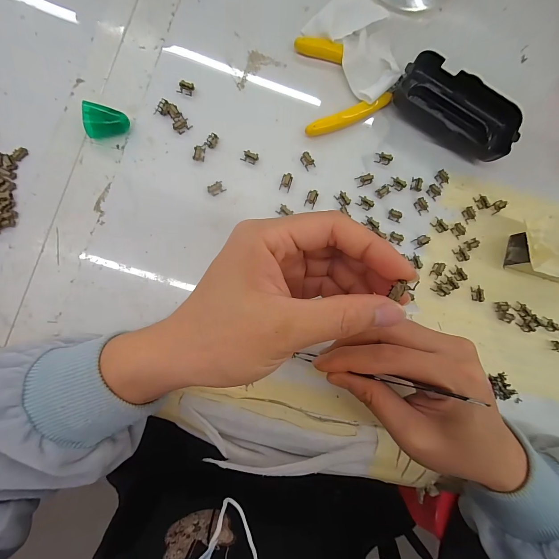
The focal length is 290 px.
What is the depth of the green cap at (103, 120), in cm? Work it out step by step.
Edges: (81, 116), (129, 129)
Actual span ≈ 3.9 cm
Span in the image = √((129 − 81)² + (129 − 116)²) = 50 px
Distance from the camera = focal length × actual span ÷ span in the image = 290 × 3.9 ÷ 50 = 22.6 cm
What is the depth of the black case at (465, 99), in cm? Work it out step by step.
Edges: (404, 70), (517, 142)
Actual span ≈ 12.0 cm
Span in the image = √((517 − 404)² + (142 − 70)²) = 134 px
Distance from the camera = focal length × actual span ÷ span in the image = 290 × 12.0 ÷ 134 = 26.0 cm
